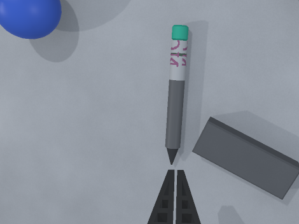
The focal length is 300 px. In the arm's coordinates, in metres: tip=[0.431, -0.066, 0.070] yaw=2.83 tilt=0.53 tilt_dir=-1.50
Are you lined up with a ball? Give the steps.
Ball: pixel (25, 5)
Spot straight below the gripper: (197, 141)
Gap right in the picture ≈ -0.097 m
Gap up in the picture ≈ 0.081 m
Picture right, in the arm's axes = (cos(yaw), sin(yaw)) = (cos(2.83), sin(2.83)) = (-0.952, 0.307)
Picture up, in the arm's axes = (-sin(yaw), cos(yaw)) = (-0.307, -0.952)
Move = gap right × picture right + gap up × picture up = -0.097 × (-0.952, 0.307) + 0.081 × (-0.307, -0.952) = (0.067, -0.107) m
New position = tip + move = (0.431, -0.066) + (0.067, -0.107) = (0.498, -0.173) m
Distance to move = √(0.067² + (-0.107)²) = 0.126 m
Lined up (within 0.02 m)? 0.126 ≥ 0.02, so no
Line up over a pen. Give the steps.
Pen: pixel (176, 89)
Spot straight below the gripper: (197, 141)
Gap right in the picture ≈ -0.013 m
Gap up in the picture ≈ 0.035 m
Picture right, in the arm's axes = (cos(yaw), sin(yaw)) = (cos(2.83), sin(2.83)) = (-0.952, 0.307)
Picture up, in the arm's axes = (-sin(yaw), cos(yaw)) = (-0.307, -0.952)
Move = gap right × picture right + gap up × picture up = -0.013 × (-0.952, 0.307) + 0.035 × (-0.307, -0.952) = (0.002, -0.037) m
New position = tip + move = (0.431, -0.066) + (0.002, -0.037) = (0.433, -0.103) m
Distance to move = √(0.002² + (-0.037)²) = 0.037 m
Lined up before moving (within 0.02 m)? 0.037 ≥ 0.02, so no
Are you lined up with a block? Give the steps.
Block: pixel (247, 158)
Spot straight below the gripper: (197, 141)
Gap right in the picture ≈ 0.033 m
Gap up in the picture ≈ -0.003 m
Picture right, in the arm's axes = (cos(yaw), sin(yaw)) = (cos(2.83), sin(2.83)) = (-0.952, 0.307)
Picture up, in the arm's axes = (-sin(yaw), cos(yaw)) = (-0.307, -0.952)
Move = gap right × picture right + gap up × picture up = 0.033 × (-0.952, 0.307) + (-0.003) × (-0.307, -0.952) = (-0.030, 0.013) m
New position = tip + move = (0.431, -0.066) + (-0.030, 0.013) = (0.401, -0.053) m
Distance to move = √((-0.030)² + 0.013²) = 0.033 m
Lined up (within 0.02 m)? 0.033 ≥ 0.02, so no
